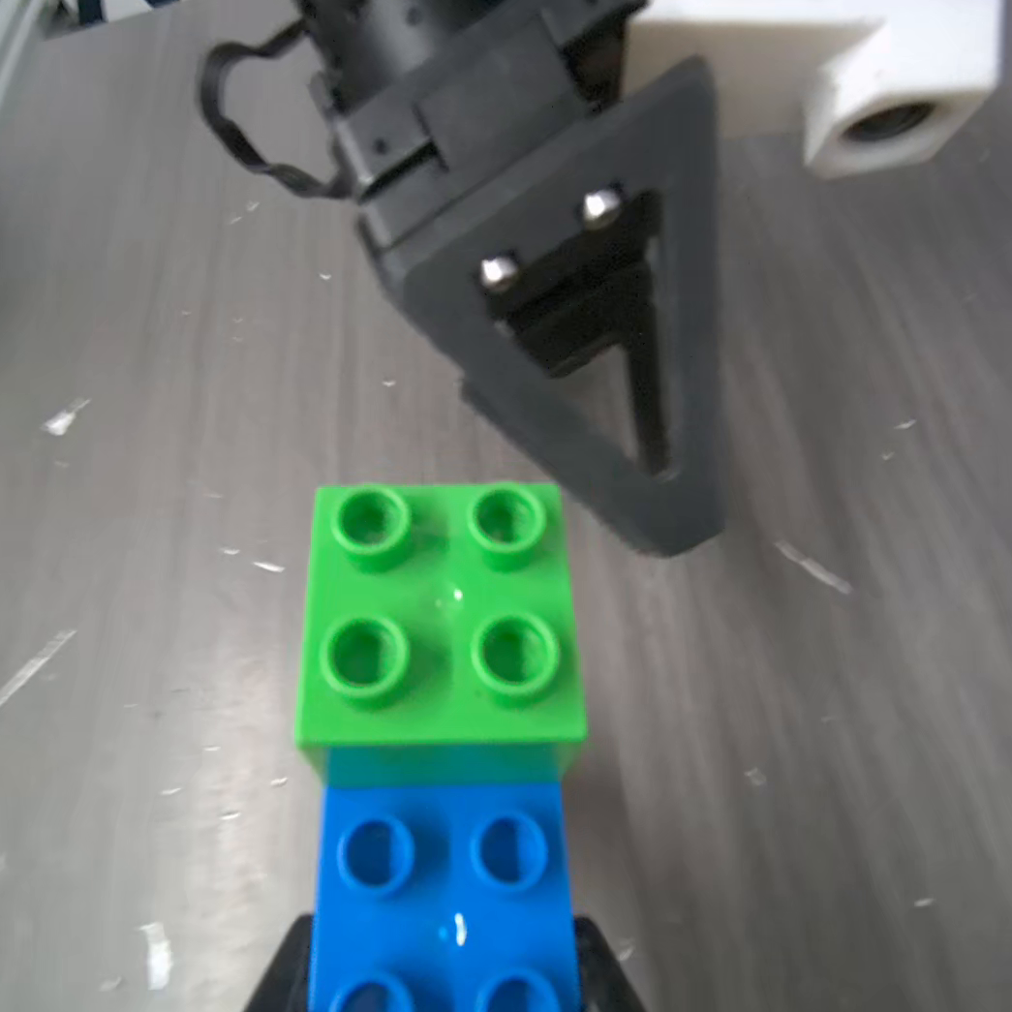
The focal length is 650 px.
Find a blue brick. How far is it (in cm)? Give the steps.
Location: (441, 966)
Opposite edges: (312, 951), (573, 945)
Size in the image = √((573 - 312)² + (951 - 945)²) = 261 px
True size ≈ 3.1 cm
Distance from the camera = focal length × true size / size in the image = 650 × 3.1 / 261 = 7.7 cm
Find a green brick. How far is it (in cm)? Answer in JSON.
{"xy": [441, 647], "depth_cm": 7.8}
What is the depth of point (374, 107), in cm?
12.8
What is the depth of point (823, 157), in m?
0.16
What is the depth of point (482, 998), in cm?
7.2
